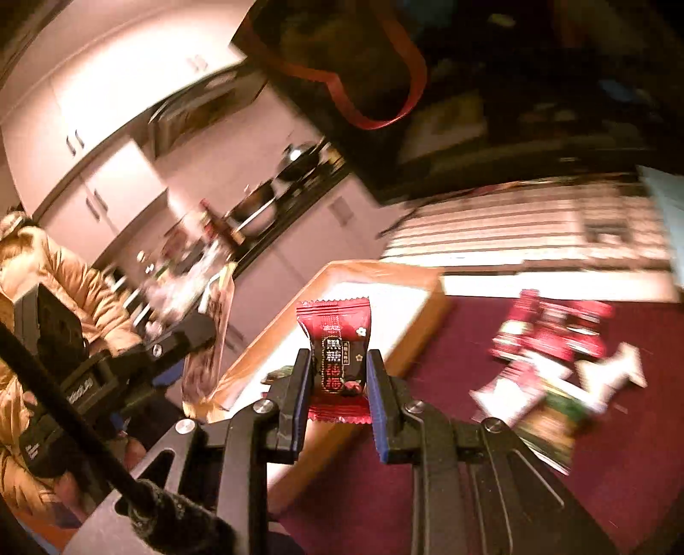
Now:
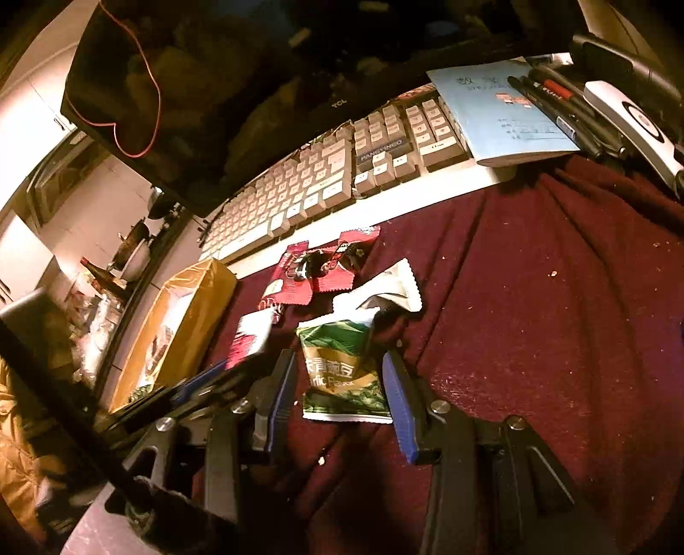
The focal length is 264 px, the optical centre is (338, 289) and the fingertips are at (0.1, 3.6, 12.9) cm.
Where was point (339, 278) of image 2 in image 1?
[588, 344]
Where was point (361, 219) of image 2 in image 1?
[594, 291]
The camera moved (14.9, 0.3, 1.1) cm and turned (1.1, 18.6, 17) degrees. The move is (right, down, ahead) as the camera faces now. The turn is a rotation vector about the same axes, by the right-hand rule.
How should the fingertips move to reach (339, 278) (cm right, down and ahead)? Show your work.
Match in image 1: (588, 344)
Lens distortion: too large to triangulate
Depth by eye ≈ 17.0 cm
Right of the camera = (x - centre x) · depth / focal length = (339 - 338) · 17.0 / 264 = 0.1 cm
Down from the camera = (y - centre y) · depth / focal length = (278 - 289) · 17.0 / 264 = -0.7 cm
From the fingertips = (right, down, depth) - fingertips = (0.1, -0.7, 17.0) - (0.1, 3.6, 12.9) = (0.0, -4.3, 4.1) cm
Would closing now pinch that exact spot? no
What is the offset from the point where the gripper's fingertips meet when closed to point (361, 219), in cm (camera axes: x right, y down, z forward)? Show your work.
Match in image 1: (594, 291)
Lens distortion: too large to triangulate
Depth by eye ≈ 21.5 cm
Right of the camera ≈ 1.9 cm
Down from the camera ≈ -5.9 cm
From the fingertips = (right, down, depth) - fingertips = (1.9, -5.9, 21.5) - (0.1, 3.6, 12.9) = (1.8, -9.5, 8.6) cm
Would closing now pinch that exact spot? no
